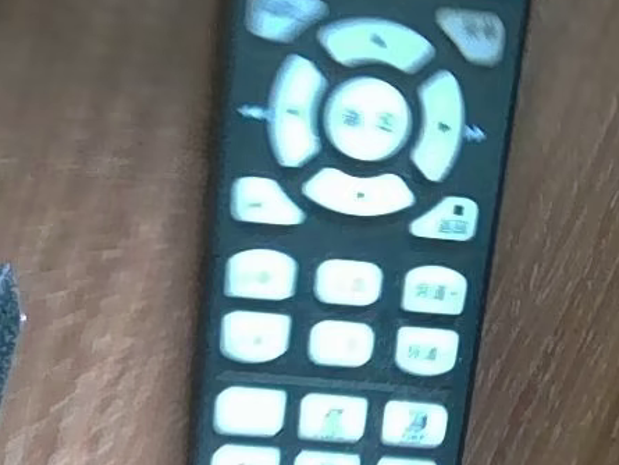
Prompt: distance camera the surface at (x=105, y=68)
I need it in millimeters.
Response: 173mm.

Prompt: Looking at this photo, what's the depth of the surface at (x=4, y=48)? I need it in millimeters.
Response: 169mm.

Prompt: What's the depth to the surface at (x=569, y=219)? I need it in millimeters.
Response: 182mm.

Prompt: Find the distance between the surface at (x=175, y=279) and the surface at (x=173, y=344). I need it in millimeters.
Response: 14mm.

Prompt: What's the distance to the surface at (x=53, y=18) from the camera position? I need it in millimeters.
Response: 170mm.

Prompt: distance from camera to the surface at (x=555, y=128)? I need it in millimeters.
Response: 178mm.

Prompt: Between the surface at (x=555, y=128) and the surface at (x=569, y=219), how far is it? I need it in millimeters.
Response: 18mm.

